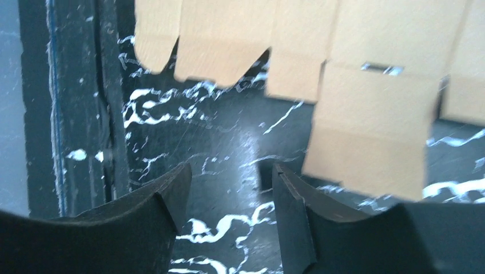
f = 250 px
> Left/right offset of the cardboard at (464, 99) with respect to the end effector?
17.8 centimetres right
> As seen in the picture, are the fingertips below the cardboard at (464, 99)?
yes
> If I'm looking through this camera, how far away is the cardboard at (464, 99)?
18.7 centimetres
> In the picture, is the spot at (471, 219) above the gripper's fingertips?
no
